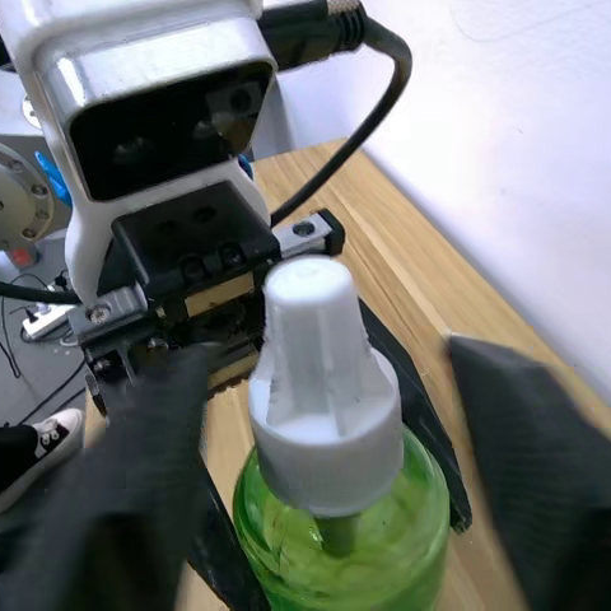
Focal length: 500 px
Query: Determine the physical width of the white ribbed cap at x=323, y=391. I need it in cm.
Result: 2.8 centimetres
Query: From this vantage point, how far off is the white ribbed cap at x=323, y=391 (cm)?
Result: 8.4 centimetres
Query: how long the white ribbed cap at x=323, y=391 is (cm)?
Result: 4.7 centimetres
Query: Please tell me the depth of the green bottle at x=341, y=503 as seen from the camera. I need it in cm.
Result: 9.1 centimetres
